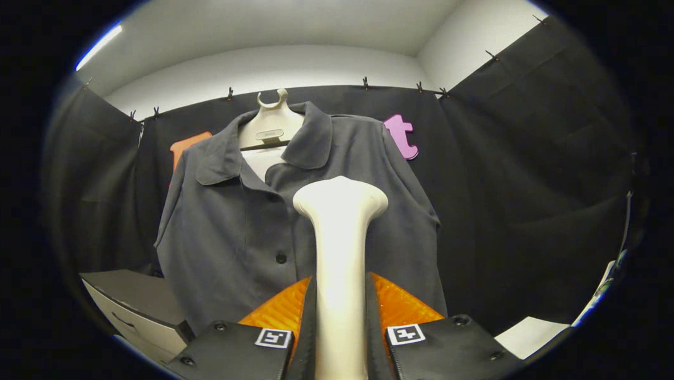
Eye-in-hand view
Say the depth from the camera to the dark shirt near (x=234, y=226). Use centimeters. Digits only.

26.9

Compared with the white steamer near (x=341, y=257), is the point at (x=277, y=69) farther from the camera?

Yes.

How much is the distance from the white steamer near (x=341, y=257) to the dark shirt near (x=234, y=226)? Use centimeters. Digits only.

21.1

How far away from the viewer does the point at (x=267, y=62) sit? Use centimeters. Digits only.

160.4

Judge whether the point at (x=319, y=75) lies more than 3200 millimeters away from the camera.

No.

